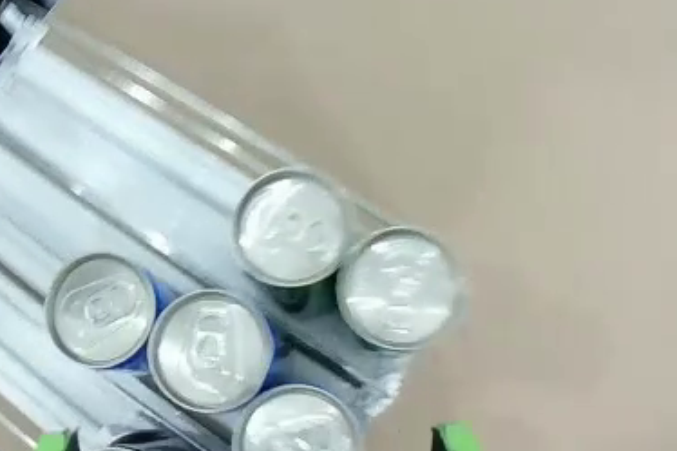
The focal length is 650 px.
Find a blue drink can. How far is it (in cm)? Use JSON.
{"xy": [104, 305], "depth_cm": 28.1}
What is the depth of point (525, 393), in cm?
38.0
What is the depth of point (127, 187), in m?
0.435
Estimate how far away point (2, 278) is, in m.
0.435
